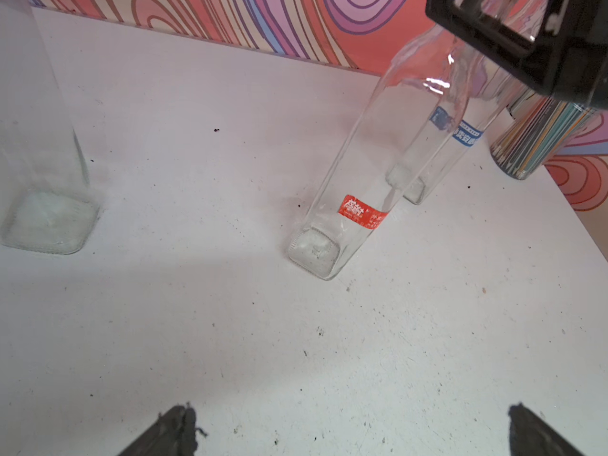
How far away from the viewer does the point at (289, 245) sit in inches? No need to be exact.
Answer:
13
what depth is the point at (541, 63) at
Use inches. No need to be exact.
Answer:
5
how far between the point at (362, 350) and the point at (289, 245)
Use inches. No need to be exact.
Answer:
5
